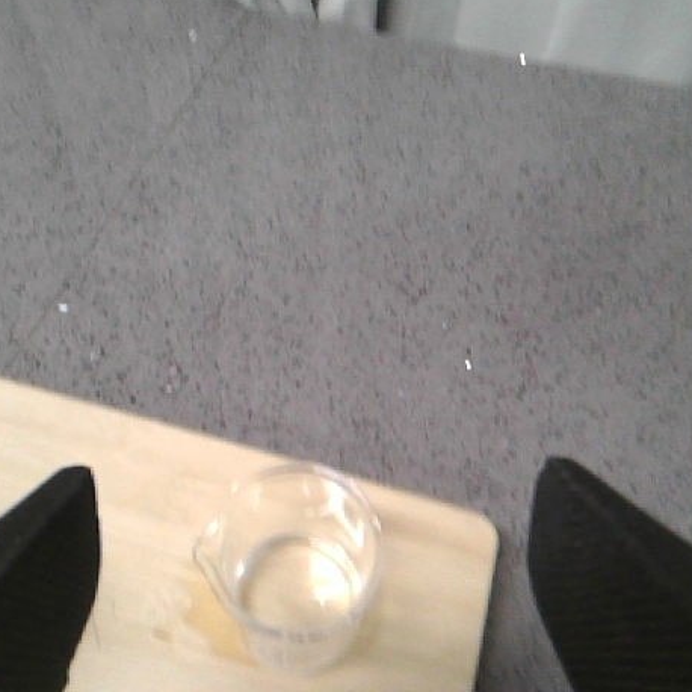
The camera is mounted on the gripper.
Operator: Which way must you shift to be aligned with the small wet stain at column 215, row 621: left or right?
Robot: Left.
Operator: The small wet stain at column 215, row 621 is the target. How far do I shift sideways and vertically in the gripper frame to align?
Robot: Left 0.035 m, down 0.109 m.
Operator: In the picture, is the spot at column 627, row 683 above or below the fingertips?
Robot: Below.
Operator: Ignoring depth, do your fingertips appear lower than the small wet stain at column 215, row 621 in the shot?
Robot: No.
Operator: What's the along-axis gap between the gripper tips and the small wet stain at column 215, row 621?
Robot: 0.094 m.
